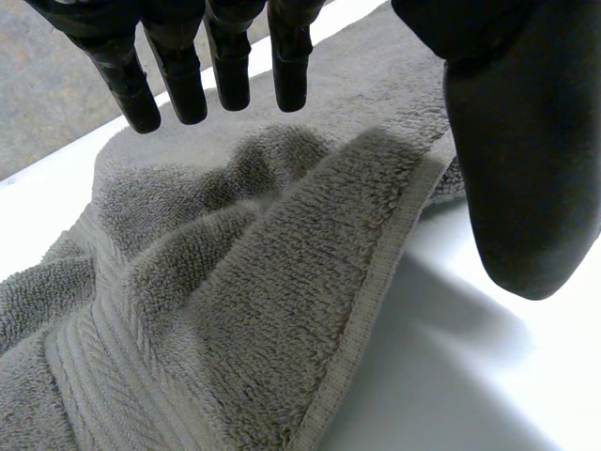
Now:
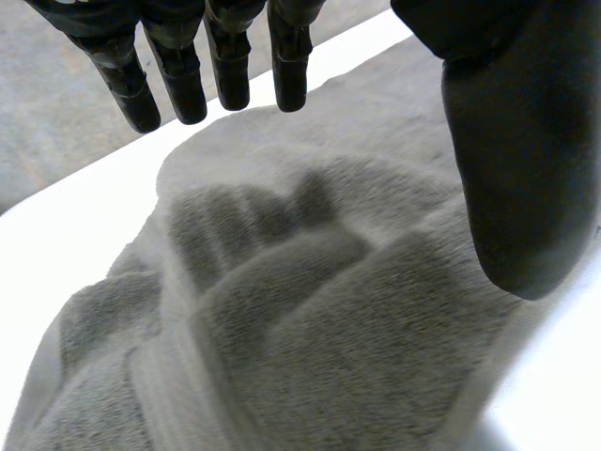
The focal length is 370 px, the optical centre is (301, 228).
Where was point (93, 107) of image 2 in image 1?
[42, 98]
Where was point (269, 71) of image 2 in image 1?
hidden
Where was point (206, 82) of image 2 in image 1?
hidden
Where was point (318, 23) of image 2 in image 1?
hidden
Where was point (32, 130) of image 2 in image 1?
out of view
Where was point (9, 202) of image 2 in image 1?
out of view
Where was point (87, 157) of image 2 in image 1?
[39, 151]
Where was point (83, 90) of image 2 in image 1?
[29, 80]
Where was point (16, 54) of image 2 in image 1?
out of view
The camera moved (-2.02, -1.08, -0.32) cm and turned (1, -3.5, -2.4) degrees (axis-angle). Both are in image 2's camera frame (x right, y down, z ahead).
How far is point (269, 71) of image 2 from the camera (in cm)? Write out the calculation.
Same point in image 1: hidden, so can't triangulate
Depth by eye ≈ 70.6 cm
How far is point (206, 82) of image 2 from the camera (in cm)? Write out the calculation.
Same point in image 1: hidden, so can't triangulate
Depth by eye ≈ 68.0 cm
